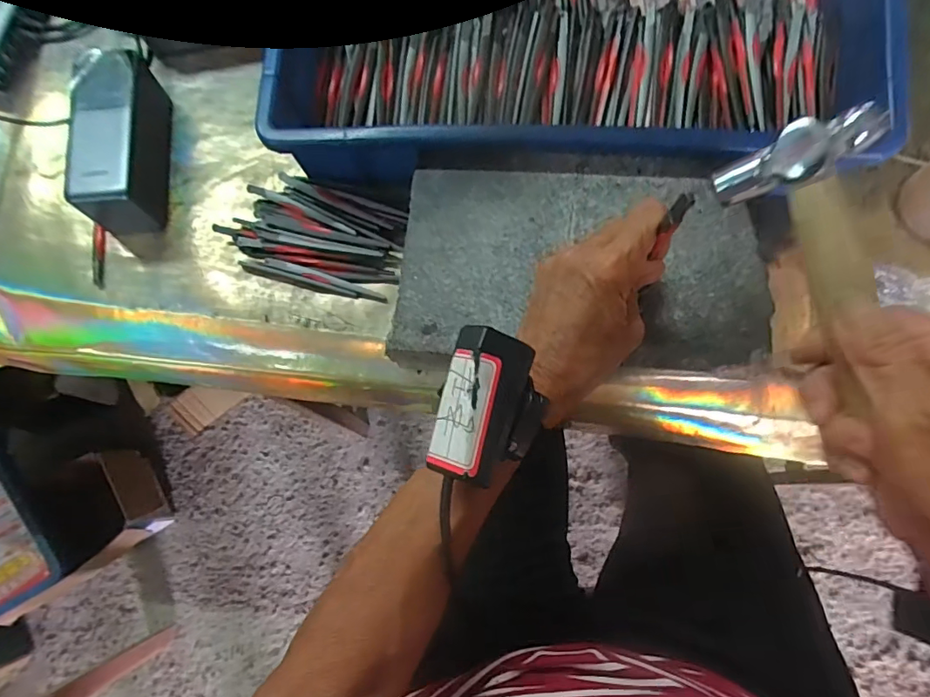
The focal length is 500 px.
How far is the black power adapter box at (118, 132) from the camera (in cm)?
40.6
